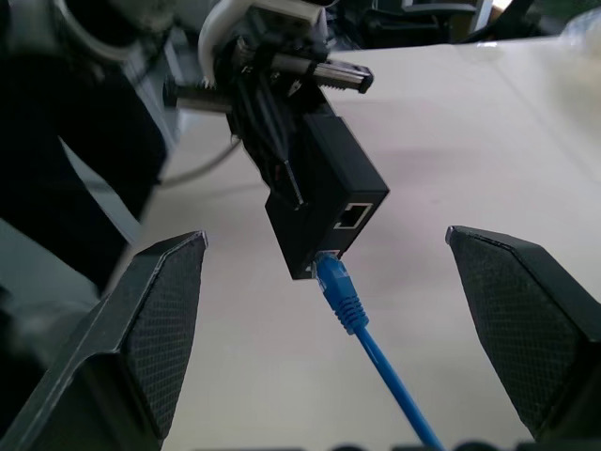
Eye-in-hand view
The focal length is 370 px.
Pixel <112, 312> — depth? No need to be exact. around 6 centimetres
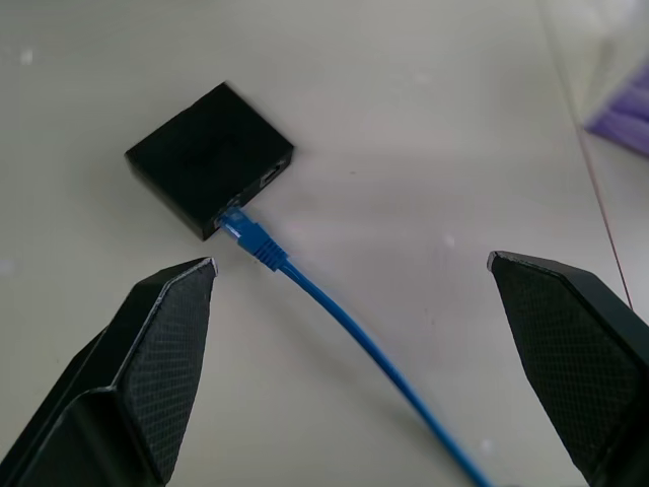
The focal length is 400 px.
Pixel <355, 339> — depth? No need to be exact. around 16 centimetres
